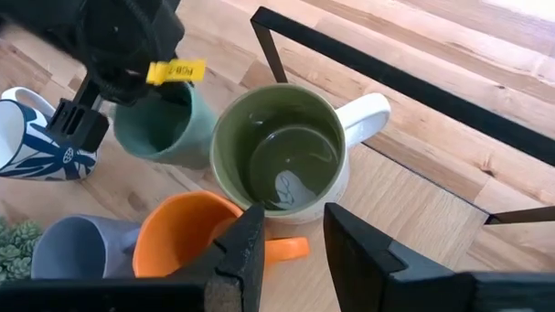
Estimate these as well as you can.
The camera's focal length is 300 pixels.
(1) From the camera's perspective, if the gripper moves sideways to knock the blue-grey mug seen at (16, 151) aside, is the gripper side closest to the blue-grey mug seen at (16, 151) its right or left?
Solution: left
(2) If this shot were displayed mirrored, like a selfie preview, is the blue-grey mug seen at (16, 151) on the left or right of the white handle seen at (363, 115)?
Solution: right
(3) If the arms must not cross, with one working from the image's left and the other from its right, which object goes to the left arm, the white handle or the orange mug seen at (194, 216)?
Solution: the orange mug
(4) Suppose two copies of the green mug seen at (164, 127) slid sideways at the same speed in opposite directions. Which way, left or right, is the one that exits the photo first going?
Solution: left
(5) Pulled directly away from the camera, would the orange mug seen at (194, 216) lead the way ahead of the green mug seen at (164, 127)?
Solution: no
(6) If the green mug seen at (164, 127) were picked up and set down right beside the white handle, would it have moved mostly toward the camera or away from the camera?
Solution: toward the camera
